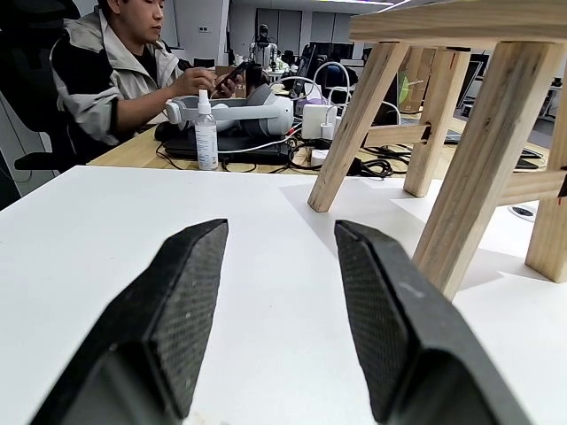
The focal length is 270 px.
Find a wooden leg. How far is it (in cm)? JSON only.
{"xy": [383, 65], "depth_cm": 27.5}
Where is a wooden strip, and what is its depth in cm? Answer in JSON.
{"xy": [526, 186], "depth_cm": 20.8}
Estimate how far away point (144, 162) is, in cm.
53.1
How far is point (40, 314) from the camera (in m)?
0.211
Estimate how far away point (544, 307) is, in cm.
24.5
